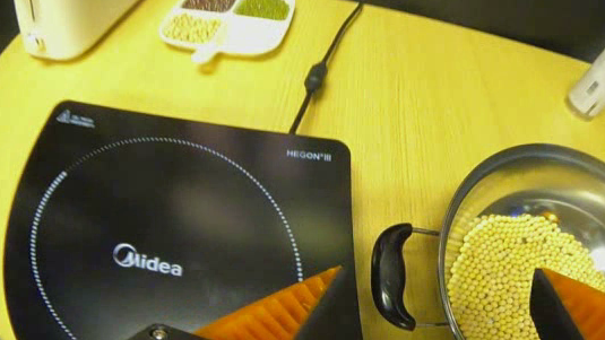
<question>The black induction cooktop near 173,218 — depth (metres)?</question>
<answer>0.237</answer>
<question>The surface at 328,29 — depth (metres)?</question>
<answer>0.453</answer>
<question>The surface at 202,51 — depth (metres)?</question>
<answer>0.379</answer>
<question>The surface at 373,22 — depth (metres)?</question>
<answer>0.474</answer>
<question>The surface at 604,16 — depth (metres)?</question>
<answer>0.379</answer>
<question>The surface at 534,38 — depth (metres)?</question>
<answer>0.473</answer>
